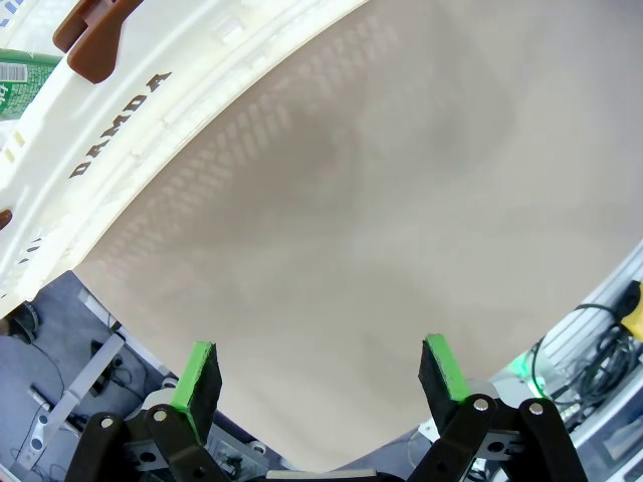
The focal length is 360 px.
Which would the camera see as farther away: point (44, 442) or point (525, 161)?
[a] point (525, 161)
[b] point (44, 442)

[b]

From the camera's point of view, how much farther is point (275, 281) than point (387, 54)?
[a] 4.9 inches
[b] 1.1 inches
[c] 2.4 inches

[c]

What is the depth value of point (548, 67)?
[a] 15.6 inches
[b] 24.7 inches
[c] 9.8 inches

[c]

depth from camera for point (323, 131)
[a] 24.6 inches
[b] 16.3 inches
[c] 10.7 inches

[c]

